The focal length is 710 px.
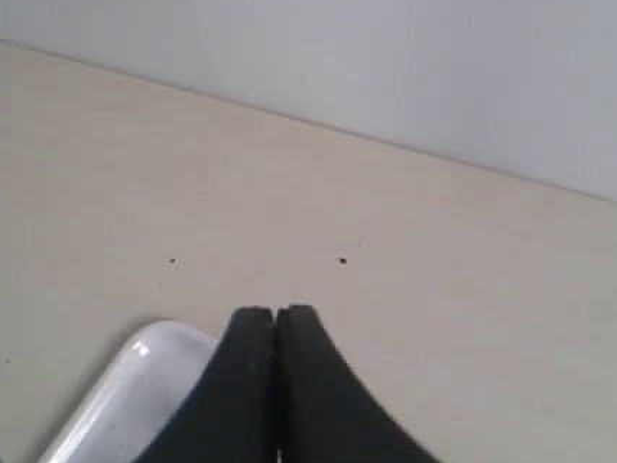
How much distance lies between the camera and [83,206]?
1.837ft

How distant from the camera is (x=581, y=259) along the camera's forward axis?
0.49 meters

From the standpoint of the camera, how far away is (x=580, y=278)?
482 millimetres

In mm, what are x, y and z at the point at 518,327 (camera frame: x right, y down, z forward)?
(131, 59, 466)

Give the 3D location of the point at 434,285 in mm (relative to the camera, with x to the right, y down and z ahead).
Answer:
(83, 35, 489)

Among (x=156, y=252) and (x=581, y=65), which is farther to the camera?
(x=156, y=252)

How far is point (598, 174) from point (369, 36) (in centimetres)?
18.0

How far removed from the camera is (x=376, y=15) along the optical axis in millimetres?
464

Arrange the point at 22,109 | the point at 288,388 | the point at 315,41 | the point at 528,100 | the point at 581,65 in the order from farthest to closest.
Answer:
the point at 22,109 → the point at 315,41 → the point at 528,100 → the point at 581,65 → the point at 288,388

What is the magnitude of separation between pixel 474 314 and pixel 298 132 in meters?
0.21

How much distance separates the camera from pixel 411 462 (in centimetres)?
7.6

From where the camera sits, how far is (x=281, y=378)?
99mm

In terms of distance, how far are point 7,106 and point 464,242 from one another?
1.407 feet

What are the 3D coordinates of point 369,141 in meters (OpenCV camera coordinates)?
(0.049, -0.073, 0.571)

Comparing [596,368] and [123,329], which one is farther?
[123,329]

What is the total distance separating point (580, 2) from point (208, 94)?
0.34 metres

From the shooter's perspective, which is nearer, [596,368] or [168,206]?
[596,368]

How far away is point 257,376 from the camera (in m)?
0.09

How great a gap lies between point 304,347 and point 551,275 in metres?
0.42

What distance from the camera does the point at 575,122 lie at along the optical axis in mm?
464

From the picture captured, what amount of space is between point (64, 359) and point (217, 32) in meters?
0.27

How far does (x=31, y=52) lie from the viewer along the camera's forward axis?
684 mm

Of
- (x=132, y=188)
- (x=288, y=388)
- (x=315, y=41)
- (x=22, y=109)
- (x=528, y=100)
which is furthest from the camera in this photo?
(x=22, y=109)
